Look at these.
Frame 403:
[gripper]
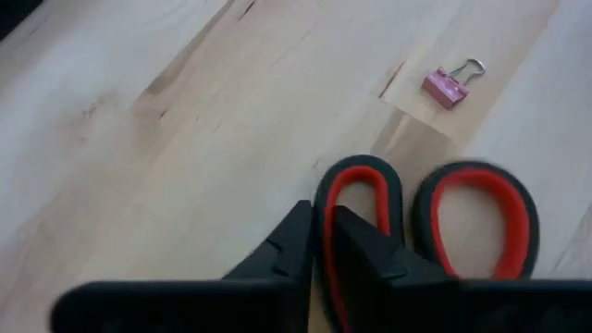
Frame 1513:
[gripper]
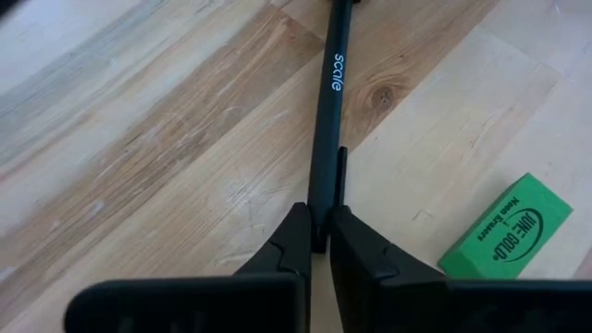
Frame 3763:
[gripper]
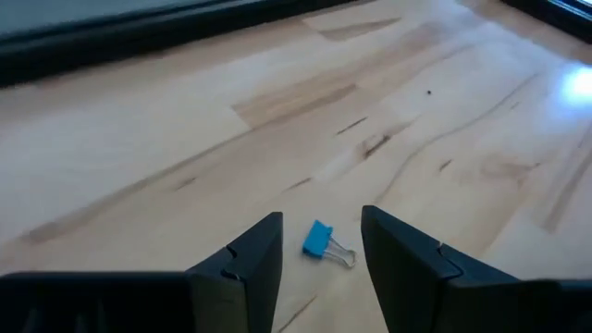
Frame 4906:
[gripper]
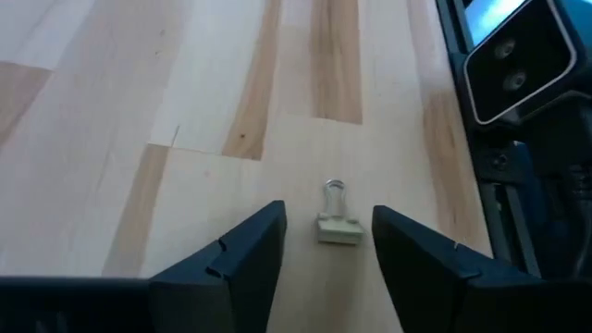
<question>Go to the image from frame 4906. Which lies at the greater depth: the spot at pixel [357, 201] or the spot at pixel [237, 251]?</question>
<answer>spot at pixel [357, 201]</answer>
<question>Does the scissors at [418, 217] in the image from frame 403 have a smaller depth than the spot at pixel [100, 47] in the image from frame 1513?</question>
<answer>Yes.</answer>
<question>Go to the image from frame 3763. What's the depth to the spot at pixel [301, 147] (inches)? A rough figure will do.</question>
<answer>7</answer>
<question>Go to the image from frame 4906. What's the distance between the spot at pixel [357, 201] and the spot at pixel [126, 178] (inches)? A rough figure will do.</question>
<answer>3</answer>
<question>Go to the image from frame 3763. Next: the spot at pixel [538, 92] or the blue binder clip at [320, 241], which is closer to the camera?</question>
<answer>blue binder clip at [320, 241]</answer>
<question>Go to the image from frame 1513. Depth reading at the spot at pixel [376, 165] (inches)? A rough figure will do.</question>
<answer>5</answer>
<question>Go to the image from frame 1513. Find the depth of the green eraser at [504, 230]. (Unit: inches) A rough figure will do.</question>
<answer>4</answer>
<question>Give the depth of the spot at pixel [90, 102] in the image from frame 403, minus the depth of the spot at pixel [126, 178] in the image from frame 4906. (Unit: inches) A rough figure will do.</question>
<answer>1</answer>
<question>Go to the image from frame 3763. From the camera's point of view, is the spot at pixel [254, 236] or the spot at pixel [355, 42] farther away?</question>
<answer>spot at pixel [355, 42]</answer>
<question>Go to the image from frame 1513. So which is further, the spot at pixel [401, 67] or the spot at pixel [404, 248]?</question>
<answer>spot at pixel [401, 67]</answer>
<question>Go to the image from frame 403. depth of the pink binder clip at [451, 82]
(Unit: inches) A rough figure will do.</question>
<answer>5</answer>
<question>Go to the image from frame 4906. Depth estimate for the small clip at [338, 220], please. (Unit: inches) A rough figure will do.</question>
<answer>5</answer>
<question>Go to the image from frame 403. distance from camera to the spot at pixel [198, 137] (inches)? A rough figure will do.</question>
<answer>5</answer>
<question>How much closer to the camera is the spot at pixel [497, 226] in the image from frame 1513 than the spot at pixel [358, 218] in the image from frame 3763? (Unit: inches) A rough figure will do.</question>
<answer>2</answer>
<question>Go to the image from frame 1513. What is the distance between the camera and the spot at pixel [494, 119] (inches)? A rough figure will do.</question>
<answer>5</answer>
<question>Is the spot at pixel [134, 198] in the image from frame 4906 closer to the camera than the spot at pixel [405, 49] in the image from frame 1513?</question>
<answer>Yes.</answer>
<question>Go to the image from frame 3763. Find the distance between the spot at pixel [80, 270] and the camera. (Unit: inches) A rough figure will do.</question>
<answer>5</answer>
